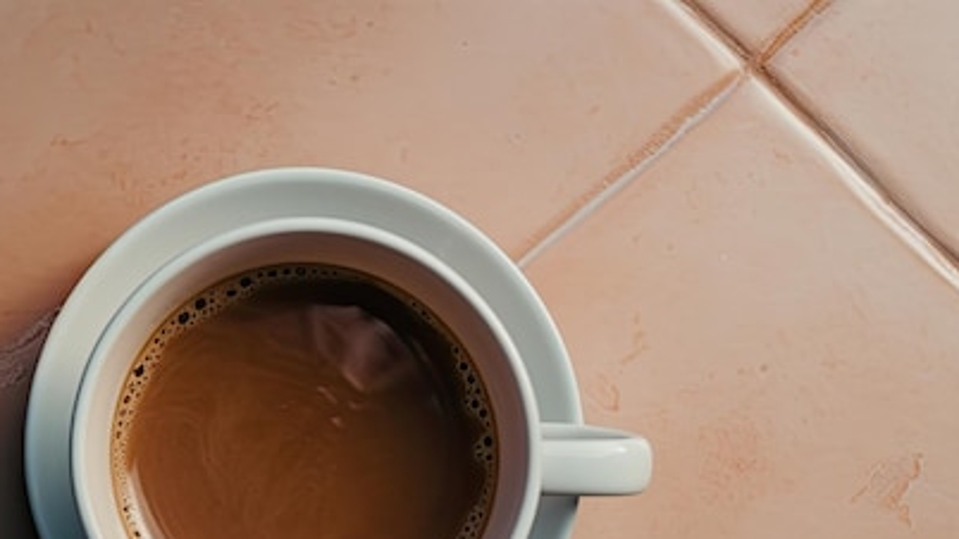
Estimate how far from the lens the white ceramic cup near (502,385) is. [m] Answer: 0.400 m
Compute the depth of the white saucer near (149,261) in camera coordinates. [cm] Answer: 42.5 cm
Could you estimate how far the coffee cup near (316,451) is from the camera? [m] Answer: 0.430 m
